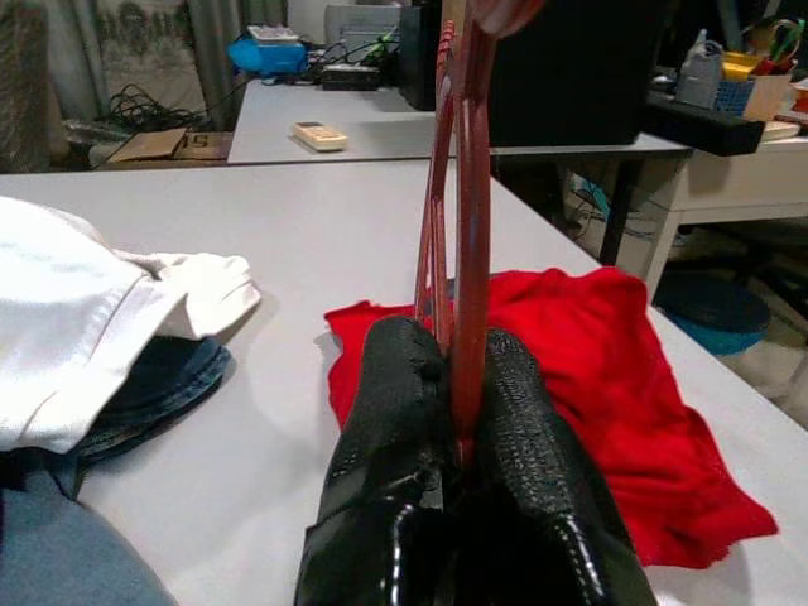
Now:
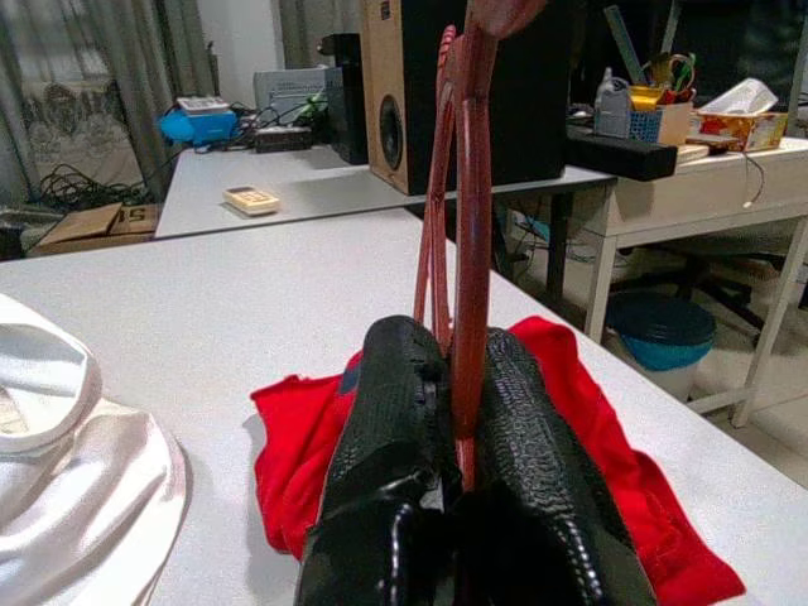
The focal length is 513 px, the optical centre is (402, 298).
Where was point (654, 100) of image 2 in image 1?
[748, 69]
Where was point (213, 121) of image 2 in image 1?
[282, 53]
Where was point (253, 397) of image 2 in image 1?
[326, 317]
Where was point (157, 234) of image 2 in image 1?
[228, 160]
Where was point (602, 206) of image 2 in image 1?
[672, 179]
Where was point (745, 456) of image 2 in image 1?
[799, 431]
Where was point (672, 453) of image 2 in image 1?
[721, 416]
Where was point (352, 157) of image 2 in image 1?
[419, 102]
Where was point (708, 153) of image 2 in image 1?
[798, 132]
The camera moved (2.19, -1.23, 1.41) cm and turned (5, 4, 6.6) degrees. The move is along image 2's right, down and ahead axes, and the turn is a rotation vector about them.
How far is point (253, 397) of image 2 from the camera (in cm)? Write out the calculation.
Match in image 1: (326, 317)
Lens distortion: small
With the camera's turn undone = (326, 317) rotated by (-5, -4, -6.6) degrees = (294, 373)
Shift in x = 294 - 253 = 41 px
Pixels from centre = 294 - 402 = -108 px
Depth = (focal length × move right - pixels from centre × move ahead) / shift = (513 × 2.19 - (-108) × 1.41) / 41 = (1123.47 - (-152.28)) / 41 = 1275.75 / 41 = 31.1 cm
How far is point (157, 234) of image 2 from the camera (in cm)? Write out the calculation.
Match in image 1: (228, 160)
Lens distortion: small
With the camera's turn undone = (228, 160) rotated by (-5, -4, -6.6) degrees = (178, 227)
Shift in x = 178 - 157 = 21 px
Pixels from centre = 178 - 402 = -224 px
Depth = (focal length × move right - pixels from centre × move ahead) / shift = (513 × 2.19 - (-224) × 1.41) / 21 = (1123.47 - (-315.84)) / 21 = 1439.31 / 21 = 68.5 cm
